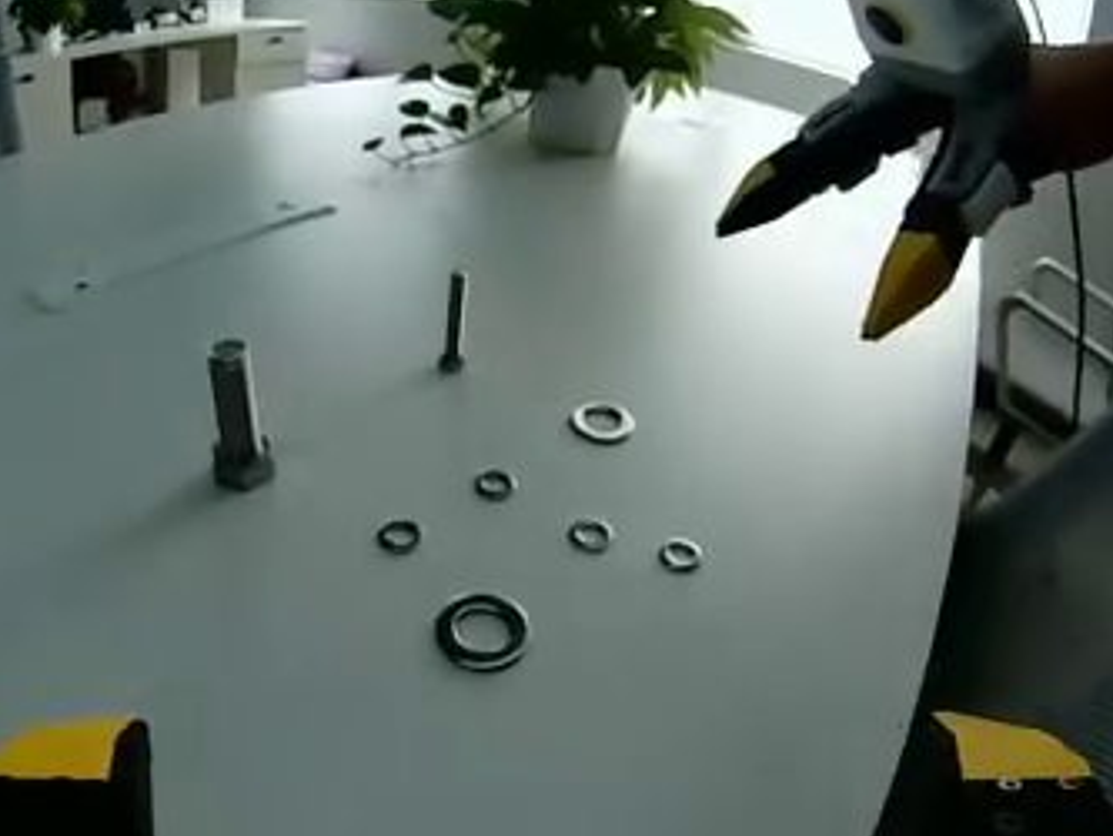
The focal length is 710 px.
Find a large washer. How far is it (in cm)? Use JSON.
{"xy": [482, 633], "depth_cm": 26.1}
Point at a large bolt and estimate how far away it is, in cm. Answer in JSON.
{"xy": [232, 419], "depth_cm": 29.6}
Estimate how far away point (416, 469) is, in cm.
33.6
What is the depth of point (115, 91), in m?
3.084
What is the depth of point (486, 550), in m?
0.298
